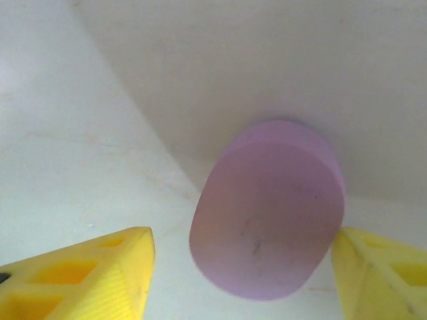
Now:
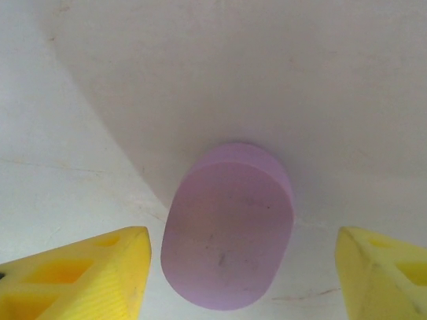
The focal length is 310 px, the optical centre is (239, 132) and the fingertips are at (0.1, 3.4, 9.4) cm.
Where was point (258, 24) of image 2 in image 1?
out of view
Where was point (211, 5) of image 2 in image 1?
out of view
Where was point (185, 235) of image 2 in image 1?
[218, 220]
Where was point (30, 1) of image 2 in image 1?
out of view
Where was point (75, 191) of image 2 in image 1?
[104, 167]
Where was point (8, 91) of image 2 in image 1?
[36, 63]
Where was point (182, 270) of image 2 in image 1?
[213, 257]
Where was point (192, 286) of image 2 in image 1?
[223, 273]
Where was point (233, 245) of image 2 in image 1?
[268, 234]
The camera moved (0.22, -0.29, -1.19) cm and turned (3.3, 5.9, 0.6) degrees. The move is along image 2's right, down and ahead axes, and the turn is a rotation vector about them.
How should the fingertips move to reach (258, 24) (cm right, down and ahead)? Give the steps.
Match in image 1: out of view, so can't triangulate
Estimated depth: about 10.3 cm
Right of the camera = (x - centre x) * depth / focal length = (258 - 239) * 10.3 / 310 = 0.6 cm
Down from the camera = (y - centre y) * depth / focal length = (24 - 132) * 10.3 / 310 = -3.6 cm
Offset = (right, down, depth) - fingertips = (0.6, -3.6, 10.3) - (0.1, 3.4, 9.4) = (0.5, -7.0, 0.9) cm
Between the fingers? no
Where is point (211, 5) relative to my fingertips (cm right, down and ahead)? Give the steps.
Match in image 1: out of view, so can't triangulate
Estimated depth: about 10.3 cm
Right of the camera = (x - centre x) * depth / focal length = (211 - 239) * 10.3 / 310 = -0.9 cm
Down from the camera = (y - centre y) * depth / focal length = (5 - 132) * 10.3 / 310 = -4.2 cm
Offset = (right, down, depth) - fingertips = (-0.9, -4.2, 10.3) - (0.1, 3.4, 9.4) = (-1.0, -7.6, 0.9) cm
Between the fingers? no
